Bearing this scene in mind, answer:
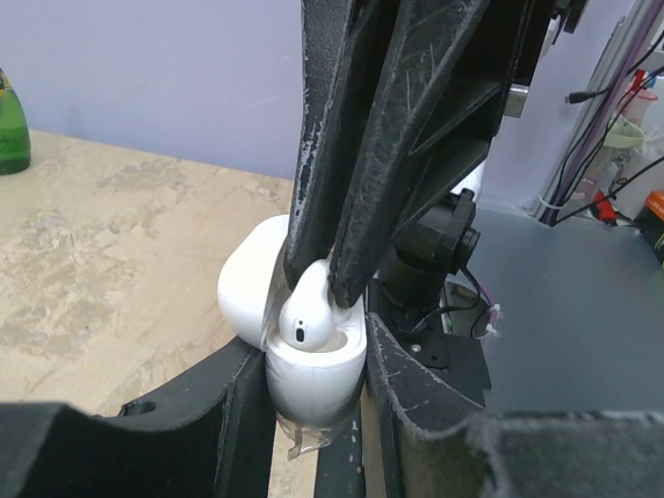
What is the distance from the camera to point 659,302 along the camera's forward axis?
1.993ft

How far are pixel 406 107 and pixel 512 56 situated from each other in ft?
0.151

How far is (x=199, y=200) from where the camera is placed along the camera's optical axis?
24.61 inches

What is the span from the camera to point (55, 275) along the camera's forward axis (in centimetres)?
46.8

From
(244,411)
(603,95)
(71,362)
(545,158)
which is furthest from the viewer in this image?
(545,158)

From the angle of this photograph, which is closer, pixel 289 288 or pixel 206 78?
pixel 289 288

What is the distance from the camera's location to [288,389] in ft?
0.337

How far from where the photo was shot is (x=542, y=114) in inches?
26.25

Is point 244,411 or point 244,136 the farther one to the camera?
point 244,136

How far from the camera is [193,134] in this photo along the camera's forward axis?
73.6cm

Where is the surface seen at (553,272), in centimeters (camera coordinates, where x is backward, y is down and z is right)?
(-62.0, 3.2, 30.8)

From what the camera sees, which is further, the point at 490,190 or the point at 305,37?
the point at 490,190

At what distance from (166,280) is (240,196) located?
0.198 m

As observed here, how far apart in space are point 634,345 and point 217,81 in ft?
2.188

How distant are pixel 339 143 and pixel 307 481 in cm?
31.2

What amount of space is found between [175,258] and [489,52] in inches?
18.13

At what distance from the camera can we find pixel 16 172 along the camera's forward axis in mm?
601

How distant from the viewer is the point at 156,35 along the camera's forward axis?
65.4cm

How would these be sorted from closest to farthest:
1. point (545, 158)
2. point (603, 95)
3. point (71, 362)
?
point (71, 362) → point (603, 95) → point (545, 158)

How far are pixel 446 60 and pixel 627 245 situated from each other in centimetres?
77.8

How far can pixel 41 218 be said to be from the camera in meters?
0.536

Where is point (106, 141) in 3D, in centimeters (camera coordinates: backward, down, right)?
(-75.6, -17.9, -37.4)

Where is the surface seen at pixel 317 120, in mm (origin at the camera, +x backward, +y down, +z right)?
(-107, -30, -3)
